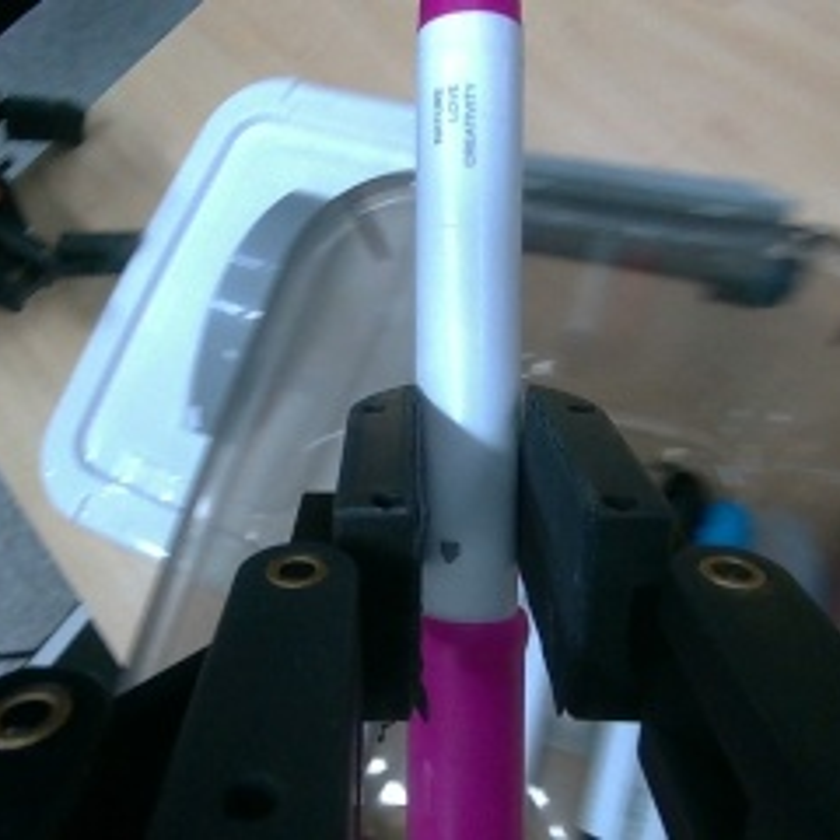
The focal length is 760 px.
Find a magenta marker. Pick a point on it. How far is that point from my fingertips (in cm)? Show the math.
Where the fingertips would meet: pixel (454, 463), depth ~ 11.2 cm
Magenta marker: pixel (463, 785), depth ~ 10.0 cm
Ahead = object depth - fingertip depth = 10.0 - 11.2 = -1.2 cm
Right of the fingertips ~ 0.0 cm
Down from the fingertips ~ 4.2 cm
Distance = sqrt(ahead**2 + right**2 + down**2) = sqrt((-1.2)**2 + 0.0**2 + 4.2**2) = 4.4 cm
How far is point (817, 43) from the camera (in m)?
0.330
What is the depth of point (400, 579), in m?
0.079
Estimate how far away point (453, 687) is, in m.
0.100
